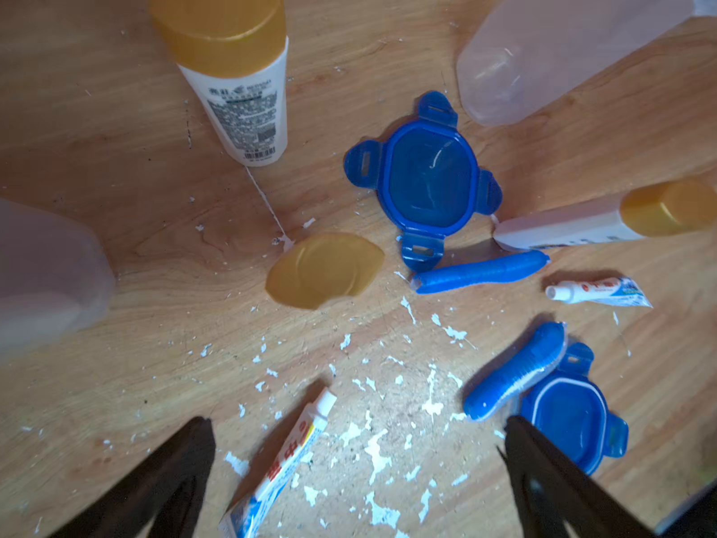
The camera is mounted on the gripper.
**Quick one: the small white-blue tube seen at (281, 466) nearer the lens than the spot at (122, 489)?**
No.

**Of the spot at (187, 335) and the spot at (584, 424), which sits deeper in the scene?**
spot at (584, 424)

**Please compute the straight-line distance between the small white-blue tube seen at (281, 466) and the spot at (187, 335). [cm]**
9.7

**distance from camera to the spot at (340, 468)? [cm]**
21.8

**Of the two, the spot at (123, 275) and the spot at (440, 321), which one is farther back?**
spot at (440, 321)

